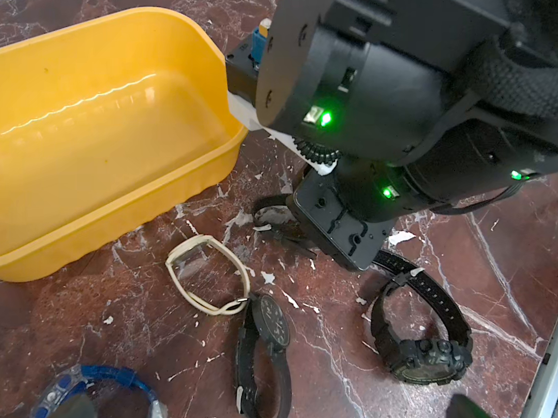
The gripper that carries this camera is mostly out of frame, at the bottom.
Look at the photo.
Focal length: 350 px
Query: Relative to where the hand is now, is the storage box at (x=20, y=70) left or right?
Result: left
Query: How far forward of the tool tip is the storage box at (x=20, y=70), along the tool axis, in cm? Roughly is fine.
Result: 24
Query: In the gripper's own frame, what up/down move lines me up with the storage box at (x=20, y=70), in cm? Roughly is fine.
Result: up by 6
